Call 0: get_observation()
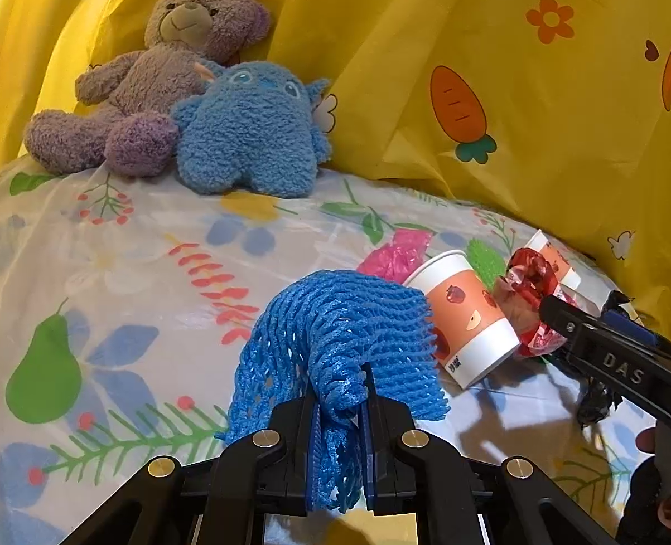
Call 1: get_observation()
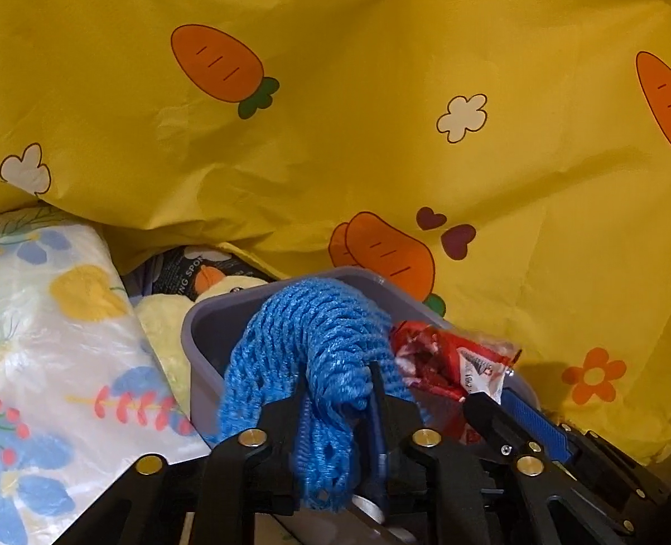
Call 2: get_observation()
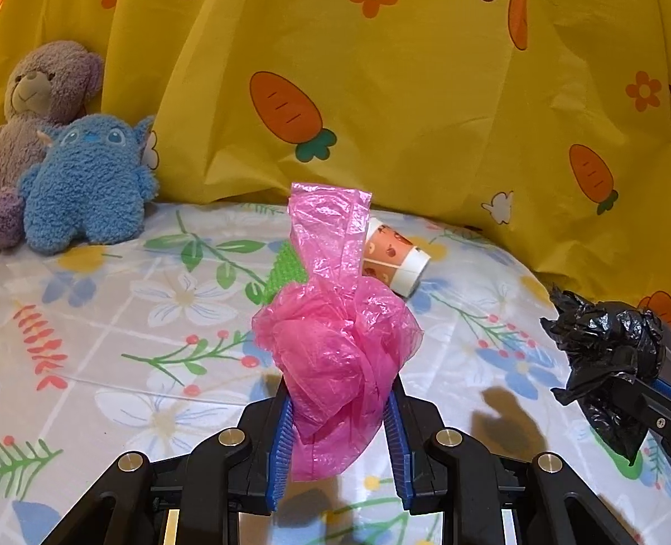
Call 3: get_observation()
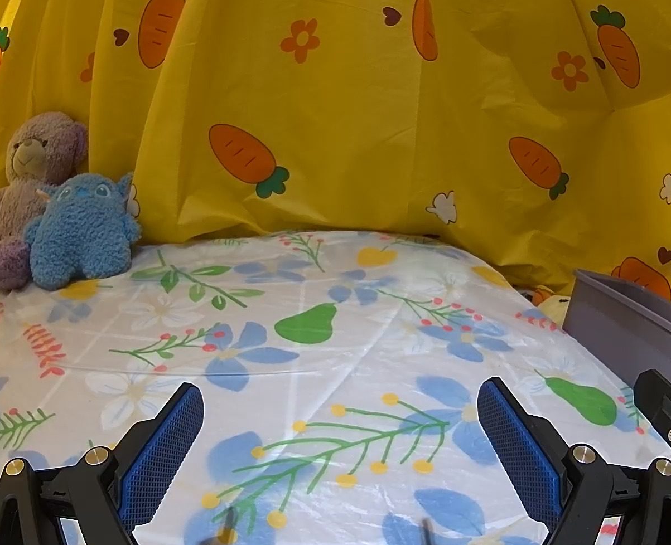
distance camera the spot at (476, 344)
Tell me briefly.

Estimated at 32.8 cm.

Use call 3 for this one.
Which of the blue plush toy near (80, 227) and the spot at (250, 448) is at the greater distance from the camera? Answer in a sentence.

I'd go with the blue plush toy near (80, 227).

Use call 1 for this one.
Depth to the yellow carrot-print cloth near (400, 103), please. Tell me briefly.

Roughly 39.1 cm from the viewpoint.

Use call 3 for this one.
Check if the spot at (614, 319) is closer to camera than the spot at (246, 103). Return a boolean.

True

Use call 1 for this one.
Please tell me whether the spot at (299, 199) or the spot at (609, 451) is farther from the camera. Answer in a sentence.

The spot at (299, 199) lies farther out.

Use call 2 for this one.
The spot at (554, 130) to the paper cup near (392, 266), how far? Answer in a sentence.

They're about 42.3 cm apart.

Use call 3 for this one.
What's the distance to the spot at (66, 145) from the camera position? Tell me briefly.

Maybe 44.2 cm.

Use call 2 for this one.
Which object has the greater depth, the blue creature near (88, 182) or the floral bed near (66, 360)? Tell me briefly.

the blue creature

